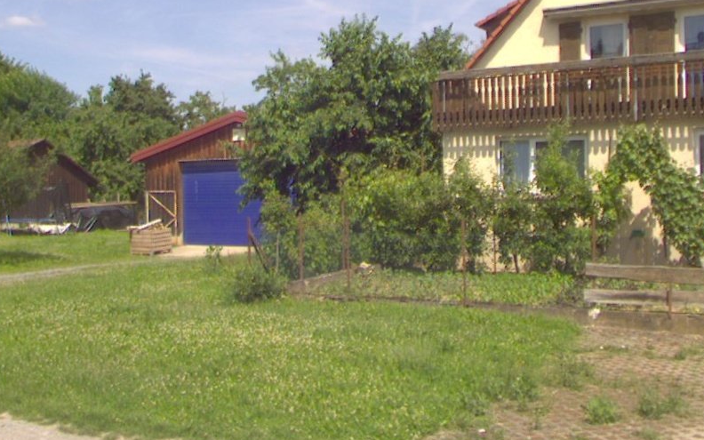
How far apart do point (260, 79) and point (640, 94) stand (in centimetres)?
4731

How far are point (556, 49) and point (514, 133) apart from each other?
2.91 m

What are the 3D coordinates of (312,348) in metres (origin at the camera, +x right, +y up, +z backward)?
(-0.46, -1.38, -9.84)

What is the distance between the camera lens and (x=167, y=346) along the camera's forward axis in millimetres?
9876

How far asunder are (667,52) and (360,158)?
8.05 meters

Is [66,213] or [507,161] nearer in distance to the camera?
[507,161]

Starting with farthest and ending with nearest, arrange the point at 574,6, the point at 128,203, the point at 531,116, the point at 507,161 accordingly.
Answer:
the point at 128,203
the point at 574,6
the point at 531,116
the point at 507,161

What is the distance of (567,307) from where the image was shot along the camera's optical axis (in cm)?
1397

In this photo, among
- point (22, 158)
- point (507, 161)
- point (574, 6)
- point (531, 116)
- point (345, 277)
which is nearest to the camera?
point (345, 277)

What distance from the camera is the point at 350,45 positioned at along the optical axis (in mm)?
26365

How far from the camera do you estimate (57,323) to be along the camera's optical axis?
1192 cm

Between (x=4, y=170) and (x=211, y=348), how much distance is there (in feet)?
53.0

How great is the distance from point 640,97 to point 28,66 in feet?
163

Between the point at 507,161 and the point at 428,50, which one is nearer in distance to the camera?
the point at 507,161

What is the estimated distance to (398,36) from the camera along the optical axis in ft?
81.2

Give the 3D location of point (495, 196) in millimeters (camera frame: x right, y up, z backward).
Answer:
(3014, 501, -18841)

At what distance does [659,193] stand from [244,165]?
1325cm

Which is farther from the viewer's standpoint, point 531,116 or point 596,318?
point 531,116

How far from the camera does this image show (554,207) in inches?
725

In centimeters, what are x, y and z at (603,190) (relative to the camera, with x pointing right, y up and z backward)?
(516, 60, -1862)

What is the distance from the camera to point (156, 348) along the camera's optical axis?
9.85 m

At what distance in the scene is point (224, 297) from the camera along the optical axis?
568 inches

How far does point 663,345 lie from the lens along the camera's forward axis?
11.6 metres
